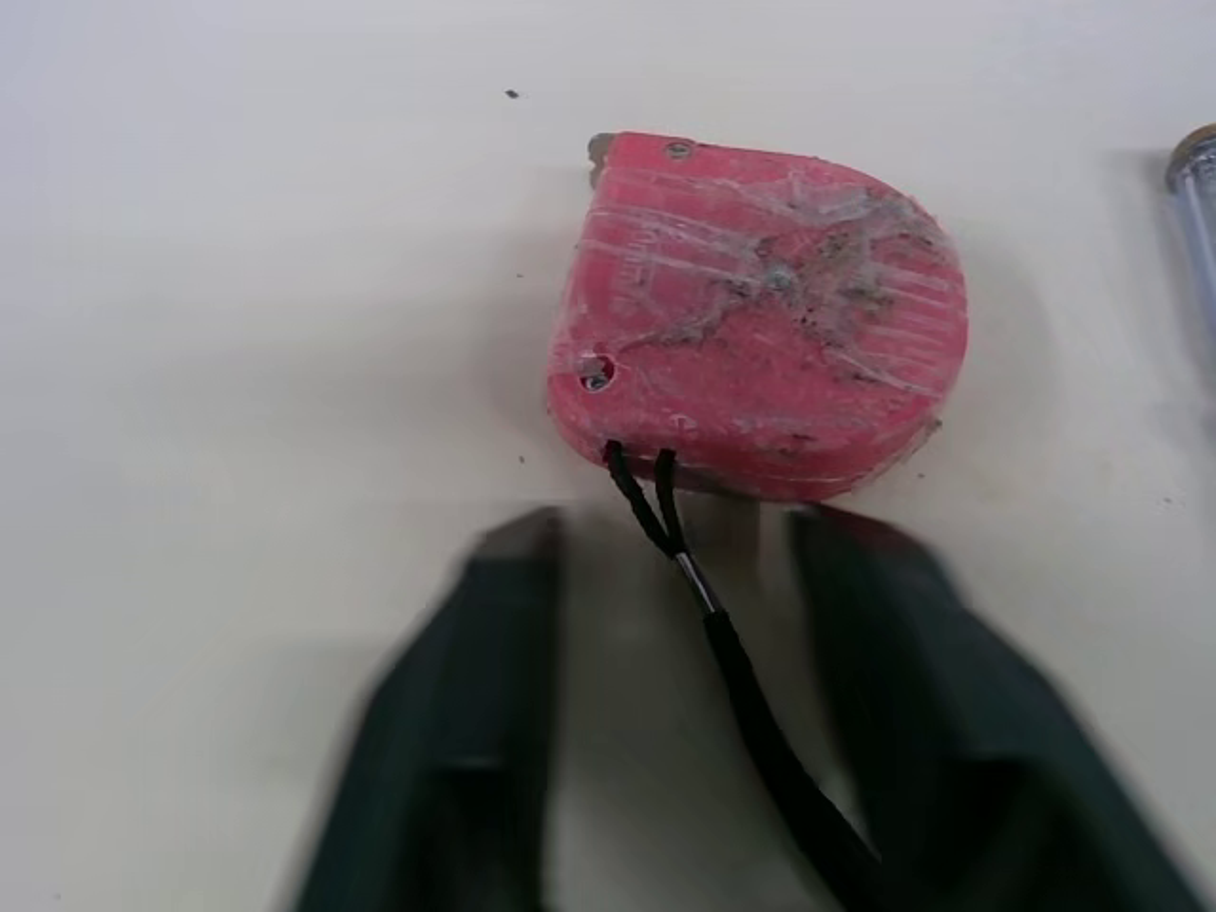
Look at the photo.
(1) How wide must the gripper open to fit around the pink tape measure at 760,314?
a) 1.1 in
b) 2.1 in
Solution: b
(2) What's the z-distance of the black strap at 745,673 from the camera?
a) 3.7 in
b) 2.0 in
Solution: a
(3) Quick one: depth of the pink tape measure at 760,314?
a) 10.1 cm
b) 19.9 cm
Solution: a
